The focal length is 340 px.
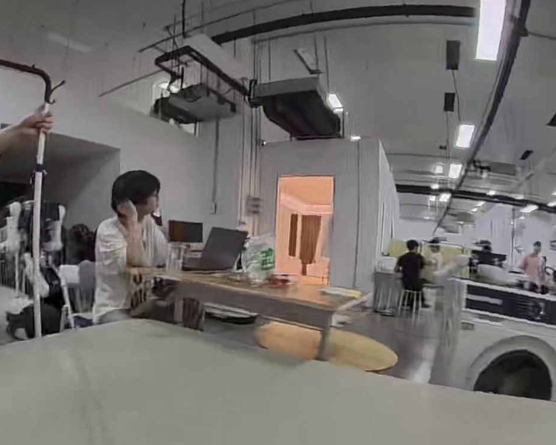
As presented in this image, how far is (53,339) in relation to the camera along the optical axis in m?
0.75

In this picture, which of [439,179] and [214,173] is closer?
[214,173]

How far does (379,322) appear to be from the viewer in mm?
5034

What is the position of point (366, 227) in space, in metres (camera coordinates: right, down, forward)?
(1.602, 0.043, 6.129)

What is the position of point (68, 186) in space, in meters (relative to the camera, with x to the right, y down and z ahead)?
(-3.428, -0.789, 4.993)

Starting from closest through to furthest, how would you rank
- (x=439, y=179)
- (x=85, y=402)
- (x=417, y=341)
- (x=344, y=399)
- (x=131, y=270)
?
1. (x=85, y=402)
2. (x=344, y=399)
3. (x=131, y=270)
4. (x=417, y=341)
5. (x=439, y=179)

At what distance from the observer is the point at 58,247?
2614mm

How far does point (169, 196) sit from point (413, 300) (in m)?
4.50

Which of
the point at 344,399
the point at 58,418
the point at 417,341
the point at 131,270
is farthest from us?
the point at 417,341

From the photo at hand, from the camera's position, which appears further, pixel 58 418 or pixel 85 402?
pixel 85 402

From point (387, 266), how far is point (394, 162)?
2825 millimetres

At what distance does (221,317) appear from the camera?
376.8 cm

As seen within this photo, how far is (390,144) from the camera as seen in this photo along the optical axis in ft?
24.64

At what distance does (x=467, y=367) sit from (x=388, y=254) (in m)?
5.93

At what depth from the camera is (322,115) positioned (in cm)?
571.0

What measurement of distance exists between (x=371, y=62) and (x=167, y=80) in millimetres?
4220

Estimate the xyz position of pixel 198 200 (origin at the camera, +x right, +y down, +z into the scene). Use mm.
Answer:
(-1432, -429, 6187)

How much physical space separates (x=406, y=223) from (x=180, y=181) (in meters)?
5.03

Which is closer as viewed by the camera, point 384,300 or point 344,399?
point 344,399

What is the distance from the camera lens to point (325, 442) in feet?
1.53

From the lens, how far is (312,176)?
6.54 m

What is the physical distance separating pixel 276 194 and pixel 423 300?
3.31 meters

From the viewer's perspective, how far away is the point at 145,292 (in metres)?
1.58
